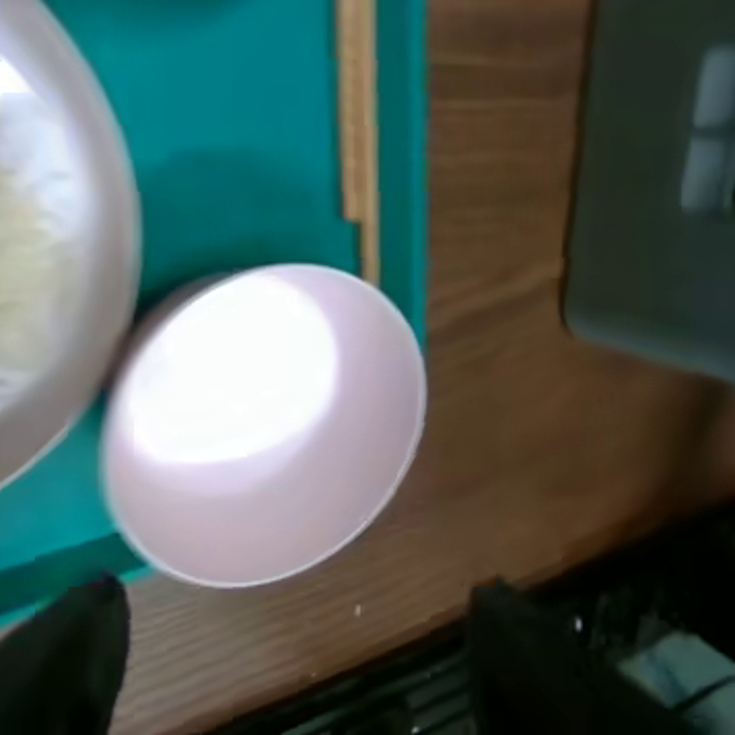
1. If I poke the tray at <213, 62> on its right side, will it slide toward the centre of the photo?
no
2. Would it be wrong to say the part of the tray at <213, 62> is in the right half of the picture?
yes
